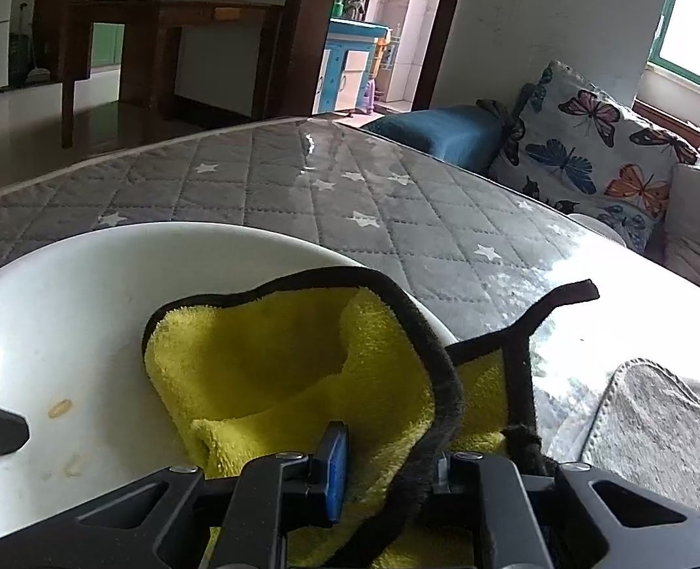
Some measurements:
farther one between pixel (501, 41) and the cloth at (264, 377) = pixel (501, 41)
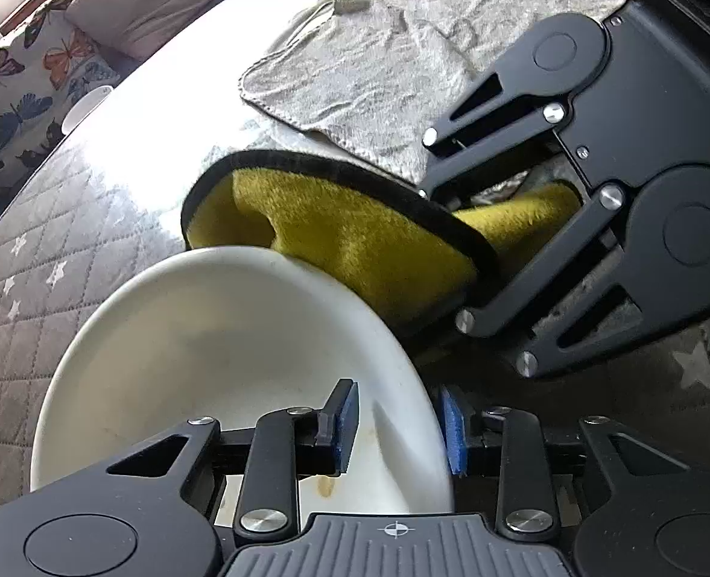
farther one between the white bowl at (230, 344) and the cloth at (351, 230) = white bowl
